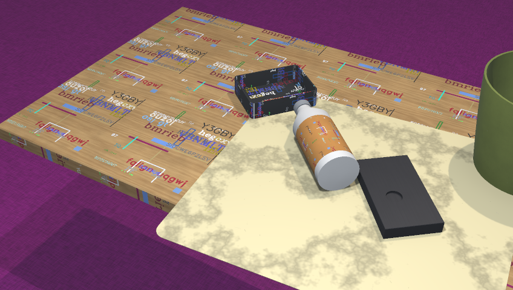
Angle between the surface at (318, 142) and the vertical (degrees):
57
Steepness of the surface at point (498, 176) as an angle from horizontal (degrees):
82
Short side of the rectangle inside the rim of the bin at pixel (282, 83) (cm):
9
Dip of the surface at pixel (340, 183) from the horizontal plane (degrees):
90
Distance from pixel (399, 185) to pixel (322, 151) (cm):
13
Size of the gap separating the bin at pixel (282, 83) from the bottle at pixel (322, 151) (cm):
4
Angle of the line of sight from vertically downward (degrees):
52
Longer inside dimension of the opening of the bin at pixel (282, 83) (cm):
13
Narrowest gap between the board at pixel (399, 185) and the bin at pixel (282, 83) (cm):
19
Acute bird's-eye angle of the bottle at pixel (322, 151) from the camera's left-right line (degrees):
76
